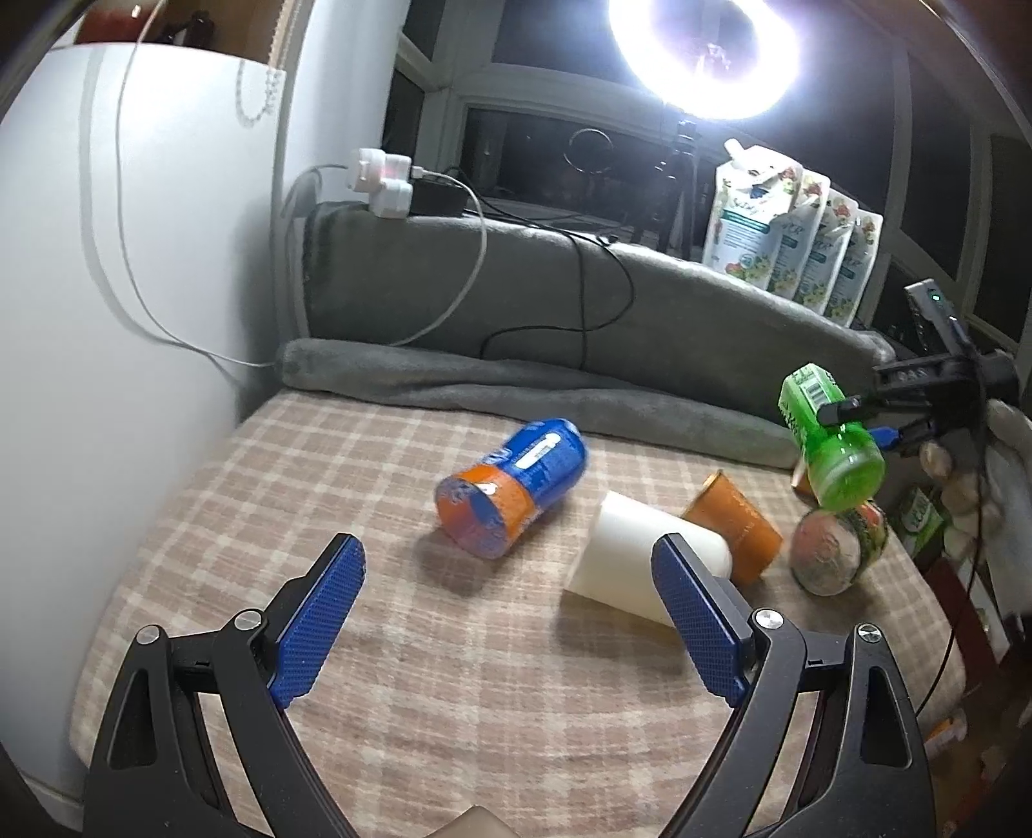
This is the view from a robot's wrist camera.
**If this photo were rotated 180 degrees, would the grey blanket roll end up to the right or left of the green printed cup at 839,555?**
Right

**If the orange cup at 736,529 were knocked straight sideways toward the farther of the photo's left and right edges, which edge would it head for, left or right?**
Left

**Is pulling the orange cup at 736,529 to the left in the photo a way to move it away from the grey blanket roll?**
No

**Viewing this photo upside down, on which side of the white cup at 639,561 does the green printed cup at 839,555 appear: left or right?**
Left

